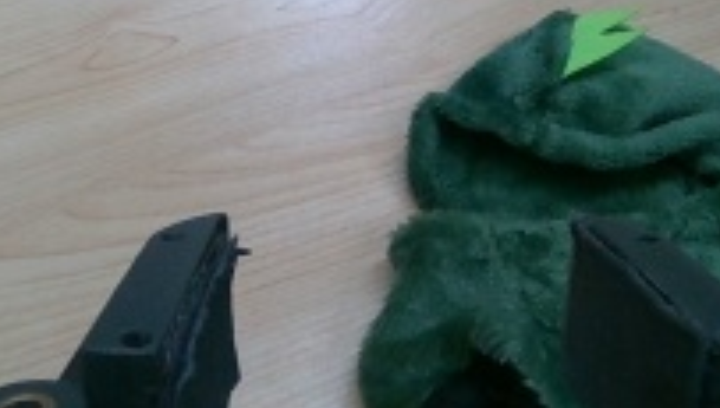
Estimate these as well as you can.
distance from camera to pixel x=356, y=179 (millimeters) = 227
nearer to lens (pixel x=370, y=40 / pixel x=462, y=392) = pixel x=462, y=392
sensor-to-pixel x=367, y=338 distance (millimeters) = 185
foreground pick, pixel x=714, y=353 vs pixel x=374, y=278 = pixel x=714, y=353
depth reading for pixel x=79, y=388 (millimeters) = 69
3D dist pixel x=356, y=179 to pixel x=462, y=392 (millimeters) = 85
